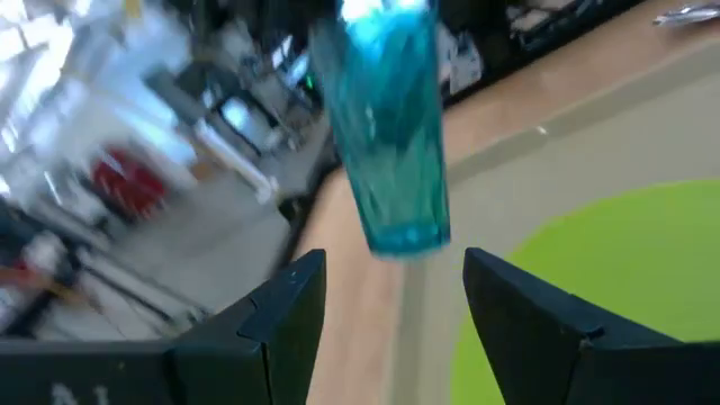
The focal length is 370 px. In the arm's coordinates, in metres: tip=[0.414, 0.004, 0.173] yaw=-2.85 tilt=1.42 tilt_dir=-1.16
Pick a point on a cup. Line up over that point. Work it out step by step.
Cup: at (388, 135)
Spot straight below the gripper: below the image
Error right in the image ≈ 0.000 m
Error up in the image ≈ 0.133 m
Image right, in the arm's axes = (cos(yaw), sin(yaw)) = (cos(-2.85), sin(-2.85)) = (-0.958, -0.287)
Image up, in the arm's axes = (-sin(yaw), cos(yaw)) = (0.287, -0.958)
Move = error right × image right + error up × image up = 0.000 × (-0.958, -0.287) + 0.133 × (0.287, -0.958) = (0.038, -0.127) m
New position = tip + move = (0.414, 0.004) + (0.038, -0.127) = (0.452, -0.123) m
Distance to move = √(0.038² + (-0.127)²) = 0.133 m
Lined up before moving (within 0.02 m)? 0.133 ≥ 0.02, so no
